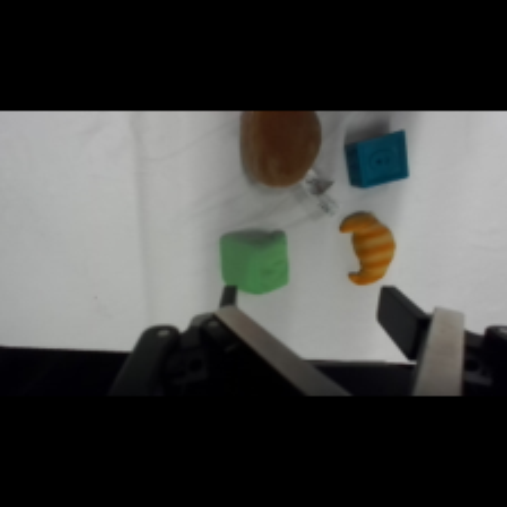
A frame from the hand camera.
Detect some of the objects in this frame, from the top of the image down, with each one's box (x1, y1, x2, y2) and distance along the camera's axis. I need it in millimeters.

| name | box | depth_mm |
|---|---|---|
| blue cube | [346, 131, 410, 188] | 328 |
| orange croissant toy | [340, 213, 396, 285] | 388 |
| green block | [220, 231, 290, 294] | 378 |

